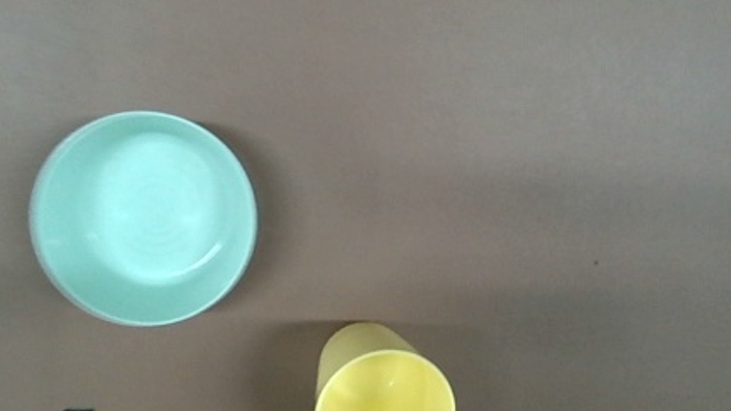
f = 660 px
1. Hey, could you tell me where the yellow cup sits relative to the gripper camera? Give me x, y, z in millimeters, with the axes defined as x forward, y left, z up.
(417, -32, -131)
